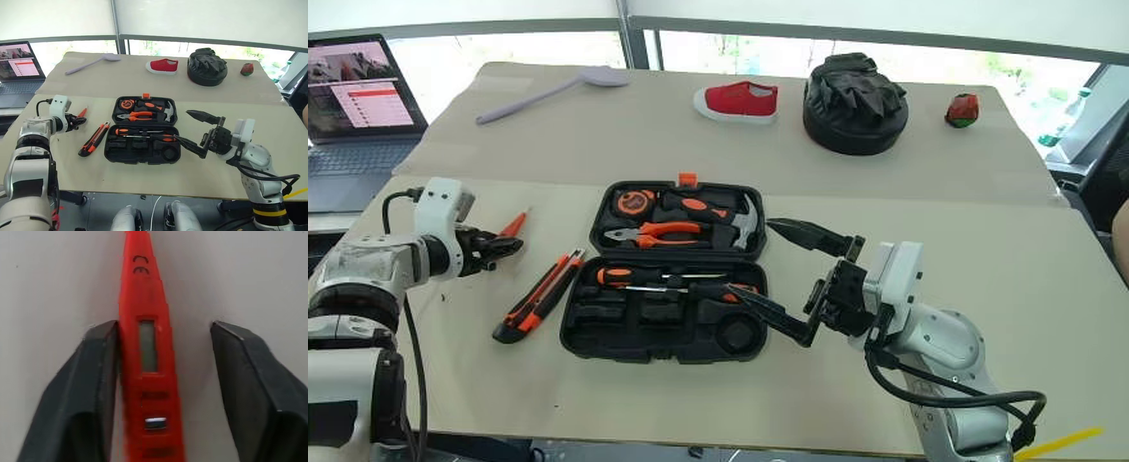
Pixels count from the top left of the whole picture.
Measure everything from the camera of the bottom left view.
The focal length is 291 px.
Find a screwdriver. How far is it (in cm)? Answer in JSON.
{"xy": [144, 337], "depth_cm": 9.1}
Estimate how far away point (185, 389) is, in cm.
9.1
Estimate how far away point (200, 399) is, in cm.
9.0
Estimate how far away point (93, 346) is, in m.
0.080
